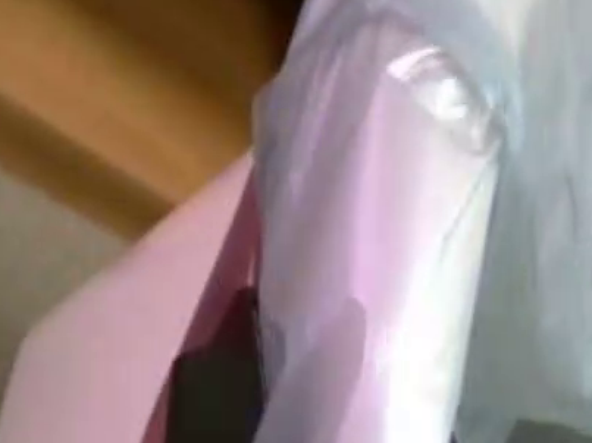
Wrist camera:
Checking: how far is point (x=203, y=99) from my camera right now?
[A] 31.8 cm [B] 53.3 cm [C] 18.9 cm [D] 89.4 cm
B
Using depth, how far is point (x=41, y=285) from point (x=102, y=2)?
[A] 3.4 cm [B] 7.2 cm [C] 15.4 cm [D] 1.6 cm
C
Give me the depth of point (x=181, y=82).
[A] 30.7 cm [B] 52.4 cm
B
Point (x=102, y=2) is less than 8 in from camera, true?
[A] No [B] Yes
A
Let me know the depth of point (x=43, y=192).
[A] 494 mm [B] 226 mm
A
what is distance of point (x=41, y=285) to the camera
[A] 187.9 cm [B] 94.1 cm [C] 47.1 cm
C
